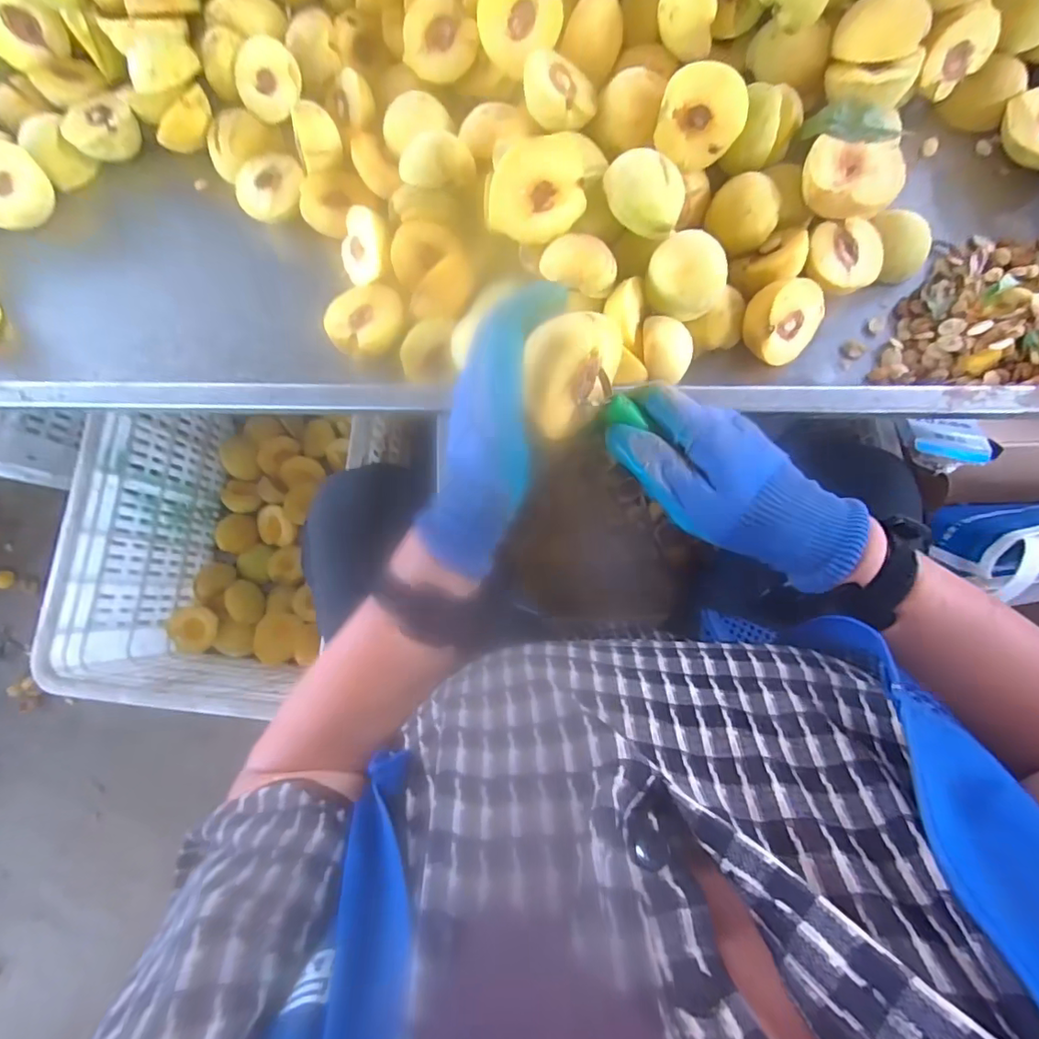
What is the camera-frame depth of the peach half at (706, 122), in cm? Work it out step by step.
Opposite edges: (701, 61), (701, 170)
True span parallel to the image plane: about 9.2 cm
Apparent span = 170 - 61 = 109 px
Focal length: about 530 px
Depth = focal length * true span / apparent span = 530 * 9.2 / 109 = 44.7 cm
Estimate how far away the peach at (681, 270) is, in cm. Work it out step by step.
Opposite edges: (686, 230), (686, 323)
True span parallel to the image plane: about 7.6 cm
Apparent span = 323 - 230 = 93 px
Depth = focal length * true span / apparent span = 530 * 7.6 / 93 = 43.3 cm
